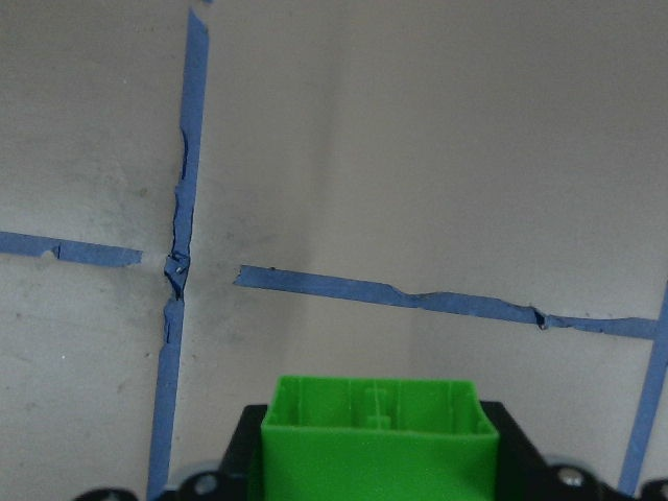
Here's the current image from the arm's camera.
The z-distance from the camera to the surface at x=609, y=302 is 23.8 centimeters.
The depth of the surface at x=82, y=285 is 23.4 centimeters.
The distance separating the surface at x=593, y=103 and the surface at x=423, y=353 is roughly 14.2 centimeters.
The depth of the surface at x=423, y=353 is 24.0 centimeters.
The real-world distance between the surface at x=82, y=285 and the surface at x=50, y=404 is approximately 6.4 centimeters.
